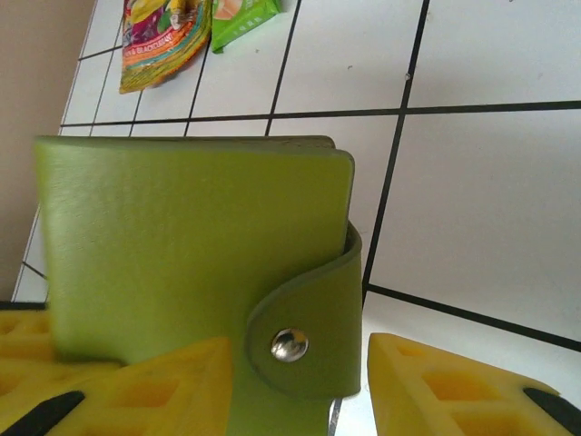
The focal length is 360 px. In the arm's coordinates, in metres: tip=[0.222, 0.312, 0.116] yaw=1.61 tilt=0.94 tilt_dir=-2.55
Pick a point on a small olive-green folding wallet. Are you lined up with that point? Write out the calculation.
Small olive-green folding wallet: at (182, 242)
Where the gripper would land if lowered vertically: (298, 354)
Offset right in the image ≈ -0.014 m
Offset up in the image ≈ 0.027 m
Image right, in the arm's axes = (cos(yaw), sin(yaw)) = (cos(1.61), sin(1.61)) = (-0.039, 0.999)
Image up, in the arm's axes = (-sin(yaw), cos(yaw)) = (-0.999, -0.039)
Move = offset right × image right + offset up × image up = -0.014 × (-0.039, 0.999) + 0.027 × (-0.999, -0.039) = (-0.026, -0.015) m
Goal = tip + move = (0.222, 0.312) + (-0.026, -0.015) = (0.196, 0.297) m
Length of the move = √((-0.026)² + (-0.015)²) = 0.030 m
Lined up (within 0.02 m)? 0.030 ≥ 0.02, so no
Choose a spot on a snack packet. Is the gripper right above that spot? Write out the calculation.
Snack packet: at (164, 31)
Where the gripper would land if lowered vertically: (298, 354)
Offset right in the image ≈ -0.172 m
Offset up in the image ≈ 0.252 m
Image right, in the arm's axes = (cos(yaw), sin(yaw)) = (cos(1.61), sin(1.61)) = (-0.039, 0.999)
Image up, in the arm's axes = (-sin(yaw), cos(yaw)) = (-0.999, -0.039)
Move = offset right × image right + offset up × image up = -0.172 × (-0.039, 0.999) + 0.252 × (-0.999, -0.039) = (-0.245, -0.182) m
Goal = tip + move = (0.222, 0.312) + (-0.245, -0.182) = (-0.023, 0.130) m
Length of the move = √((-0.245)² + (-0.182)²) = 0.305 m
Lined up (within 0.02 m)? 0.305 ≥ 0.02, so no
